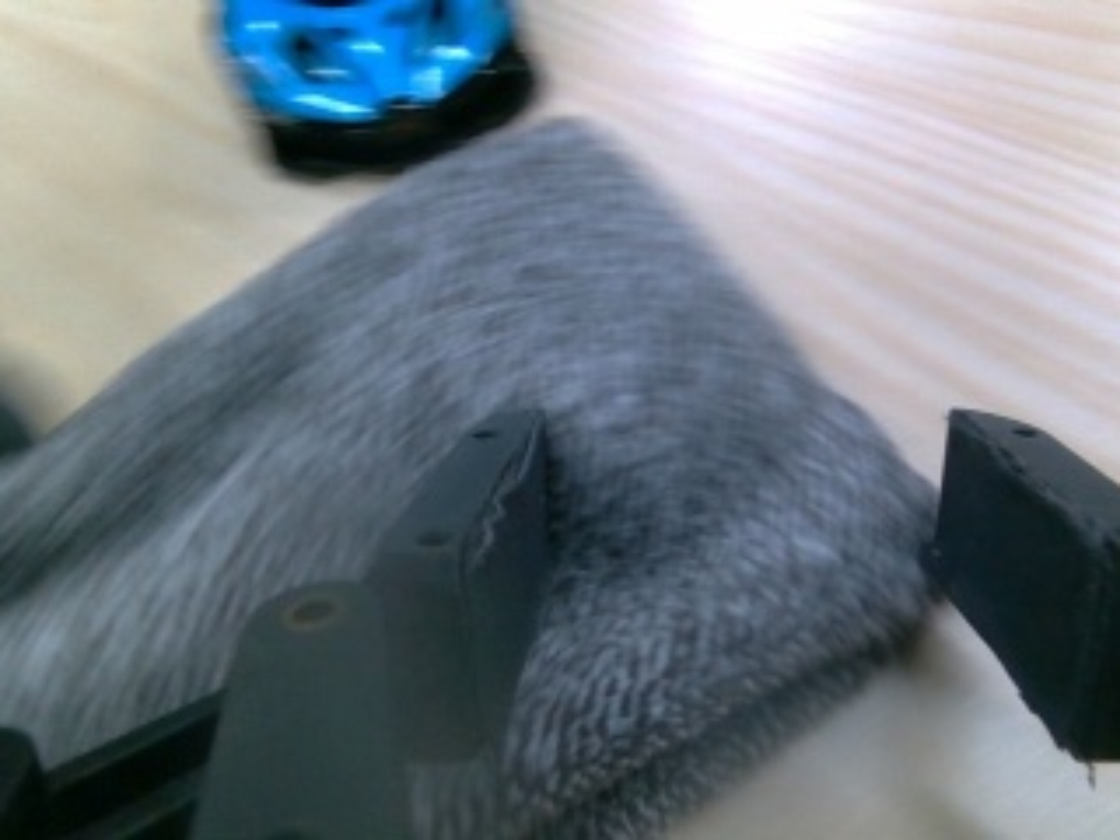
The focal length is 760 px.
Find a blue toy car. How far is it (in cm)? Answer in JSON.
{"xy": [383, 78], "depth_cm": 16.0}
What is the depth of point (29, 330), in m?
0.16
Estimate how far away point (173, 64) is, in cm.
19.8
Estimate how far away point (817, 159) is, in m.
0.17
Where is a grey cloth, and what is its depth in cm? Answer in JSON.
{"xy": [516, 288], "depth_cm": 11.8}
